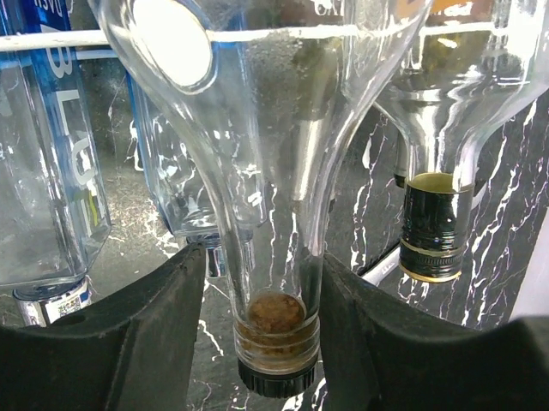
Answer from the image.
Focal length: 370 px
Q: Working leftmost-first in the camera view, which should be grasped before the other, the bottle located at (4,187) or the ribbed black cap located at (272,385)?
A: the bottle
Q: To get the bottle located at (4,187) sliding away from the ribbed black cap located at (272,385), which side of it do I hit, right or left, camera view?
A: right
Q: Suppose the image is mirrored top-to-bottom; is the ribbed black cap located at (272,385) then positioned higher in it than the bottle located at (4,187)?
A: yes
